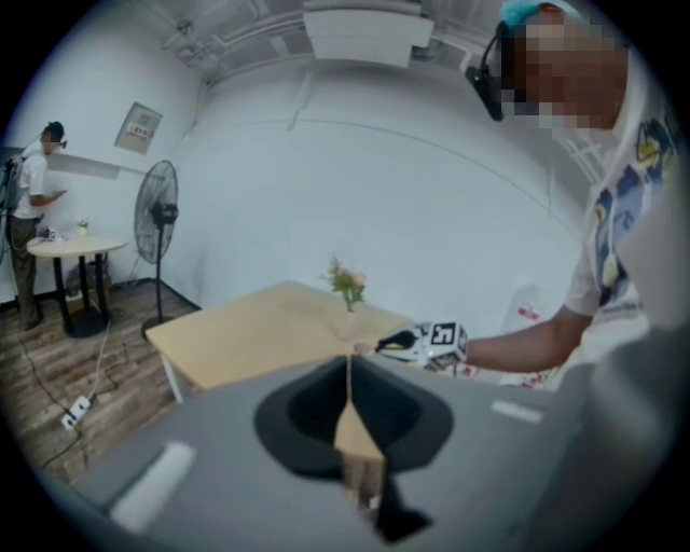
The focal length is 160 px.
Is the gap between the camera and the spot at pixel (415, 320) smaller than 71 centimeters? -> no
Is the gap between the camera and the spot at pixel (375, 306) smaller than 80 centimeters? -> no
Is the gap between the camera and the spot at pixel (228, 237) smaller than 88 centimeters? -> no
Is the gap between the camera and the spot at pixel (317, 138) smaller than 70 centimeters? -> no
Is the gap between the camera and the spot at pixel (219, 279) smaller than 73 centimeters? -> no
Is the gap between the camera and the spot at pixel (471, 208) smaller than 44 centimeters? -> no
